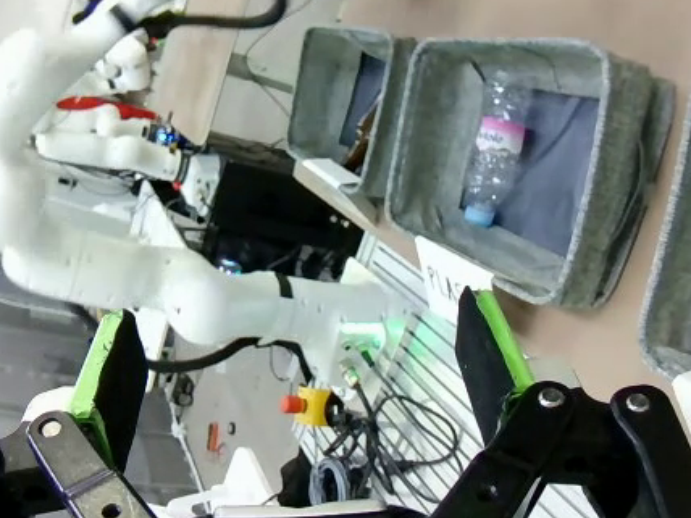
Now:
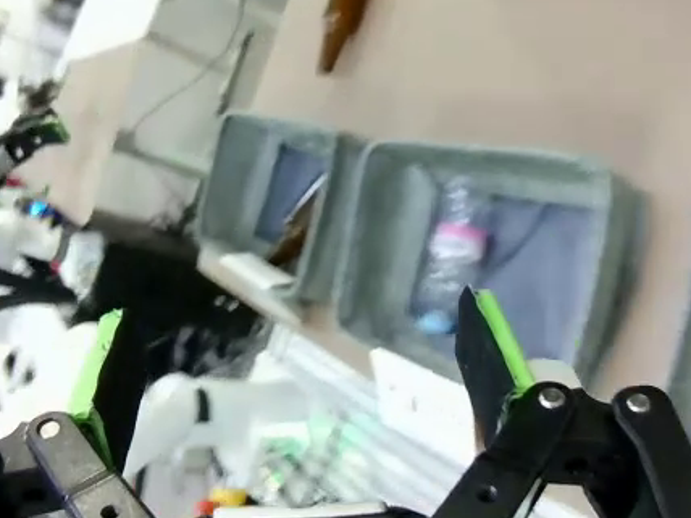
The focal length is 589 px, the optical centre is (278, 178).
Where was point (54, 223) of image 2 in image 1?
[176, 147]
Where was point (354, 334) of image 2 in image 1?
[402, 224]
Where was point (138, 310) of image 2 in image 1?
[256, 226]
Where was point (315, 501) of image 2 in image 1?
[387, 397]
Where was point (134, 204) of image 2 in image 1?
[259, 127]
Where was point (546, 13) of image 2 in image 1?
out of view
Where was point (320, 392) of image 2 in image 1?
[399, 292]
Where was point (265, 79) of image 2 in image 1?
out of view
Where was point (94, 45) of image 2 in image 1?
out of view
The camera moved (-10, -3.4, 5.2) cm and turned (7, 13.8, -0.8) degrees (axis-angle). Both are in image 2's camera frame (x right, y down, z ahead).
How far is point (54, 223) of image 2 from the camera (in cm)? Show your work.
Same point in image 1: (176, 147)
Lens distortion: too large to triangulate
Depth by eye ≈ 190.5 cm
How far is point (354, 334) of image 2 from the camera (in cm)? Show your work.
Same point in image 1: (402, 224)
Lens distortion: small
With the camera's turn undone = (402, 224) rotated by (-7, -13.8, 0.8) degrees = (258, 297)
Shift in x = 258 - 354 = -96 px
Pixels from centre = 258 - 278 = -20 px
Depth = (focal length * move right - pixels from centre * move ahead) / shift = (589 * (-10) - (-20) * 5.2) / (-96) = (-5890 - (-104)) / (-96) = -5786 / (-96) = 60.3 cm
